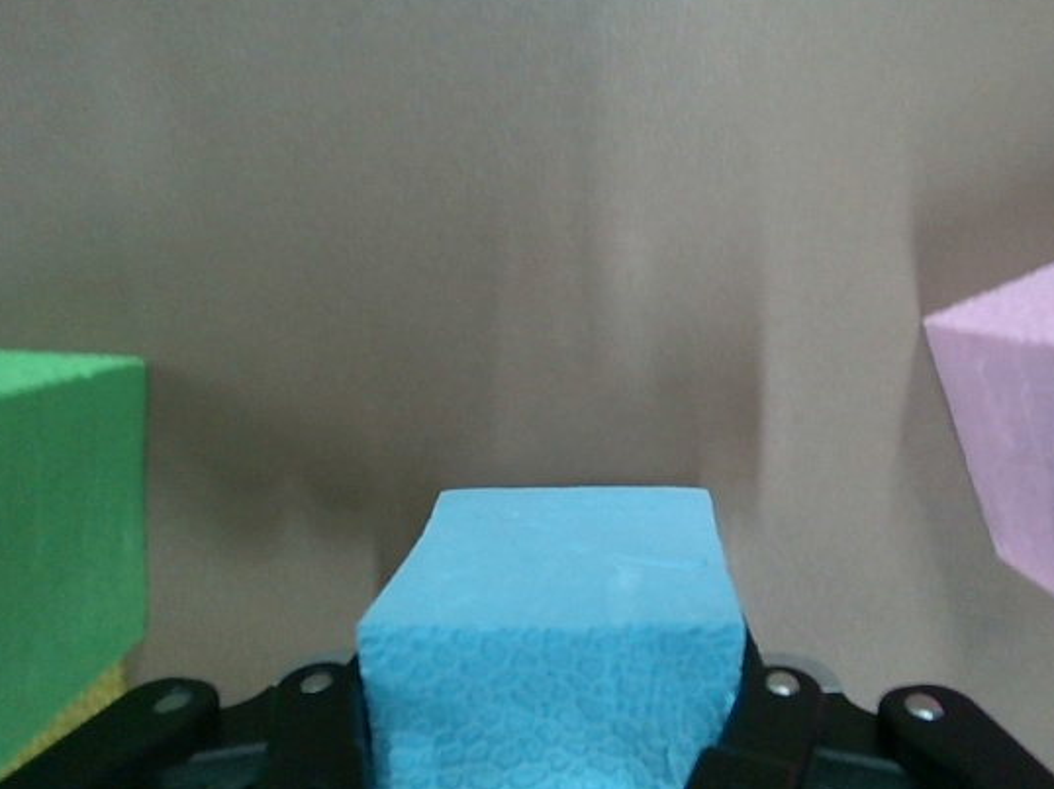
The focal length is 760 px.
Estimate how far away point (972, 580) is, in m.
0.183
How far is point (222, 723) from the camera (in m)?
0.110
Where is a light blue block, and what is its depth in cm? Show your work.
Position in the image: (555, 639)
Endpoints: (361, 651), (741, 651)
Apparent size = 741 - 361 = 380 px
Physical size ≈ 5.7 cm
Depth = focal length * physical size / apparent size = 760 * 5.7 / 380 = 11.4 cm
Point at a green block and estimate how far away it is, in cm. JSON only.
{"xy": [67, 566], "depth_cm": 13.6}
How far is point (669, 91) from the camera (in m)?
0.161
